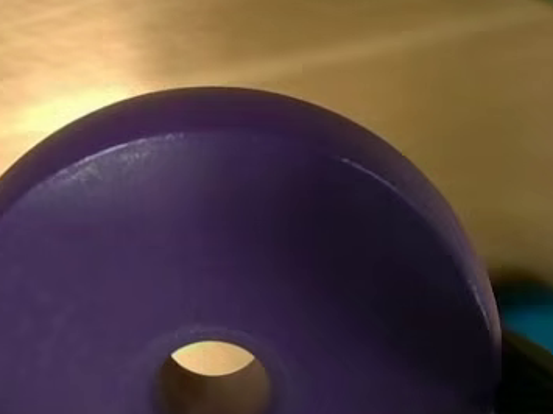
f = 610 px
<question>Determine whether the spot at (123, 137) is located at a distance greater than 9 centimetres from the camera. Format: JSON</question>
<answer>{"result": false}</answer>
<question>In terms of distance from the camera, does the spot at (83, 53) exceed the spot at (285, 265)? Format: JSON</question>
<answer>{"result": true}</answer>
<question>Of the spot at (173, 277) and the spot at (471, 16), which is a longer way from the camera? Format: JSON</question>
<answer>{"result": "spot at (471, 16)"}</answer>
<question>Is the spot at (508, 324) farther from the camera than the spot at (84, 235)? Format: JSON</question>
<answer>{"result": true}</answer>
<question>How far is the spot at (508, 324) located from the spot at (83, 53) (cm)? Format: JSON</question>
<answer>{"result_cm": 19.1}</answer>
